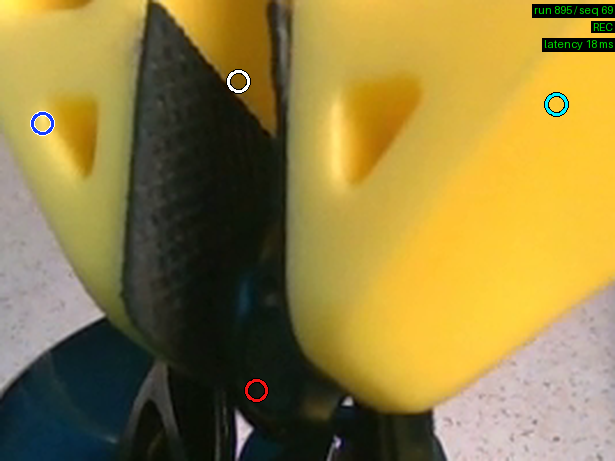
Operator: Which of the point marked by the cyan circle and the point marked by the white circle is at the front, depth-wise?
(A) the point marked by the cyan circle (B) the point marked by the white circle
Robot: (A)
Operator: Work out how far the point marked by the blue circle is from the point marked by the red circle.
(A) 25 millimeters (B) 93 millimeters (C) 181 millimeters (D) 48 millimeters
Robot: (A)
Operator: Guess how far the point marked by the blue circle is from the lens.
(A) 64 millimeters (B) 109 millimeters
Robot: (A)
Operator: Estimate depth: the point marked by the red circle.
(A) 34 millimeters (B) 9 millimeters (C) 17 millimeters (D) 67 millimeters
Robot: (D)
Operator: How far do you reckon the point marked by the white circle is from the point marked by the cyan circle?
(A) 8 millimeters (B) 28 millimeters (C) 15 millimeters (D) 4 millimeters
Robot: (B)
